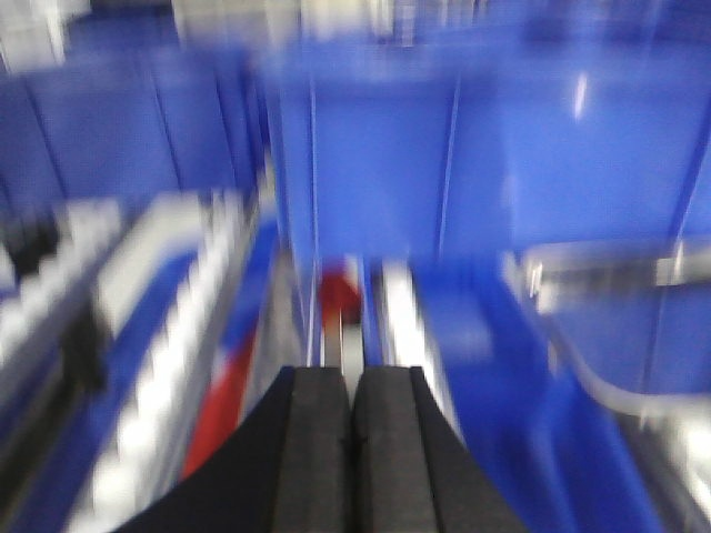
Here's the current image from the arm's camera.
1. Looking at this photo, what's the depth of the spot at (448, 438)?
86 millimeters.
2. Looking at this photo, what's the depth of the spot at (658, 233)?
461 millimeters.
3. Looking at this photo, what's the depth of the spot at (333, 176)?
415 millimeters.
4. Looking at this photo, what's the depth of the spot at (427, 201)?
428 millimeters.
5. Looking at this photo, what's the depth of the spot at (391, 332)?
452 millimeters.
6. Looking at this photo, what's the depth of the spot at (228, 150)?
638 millimeters.
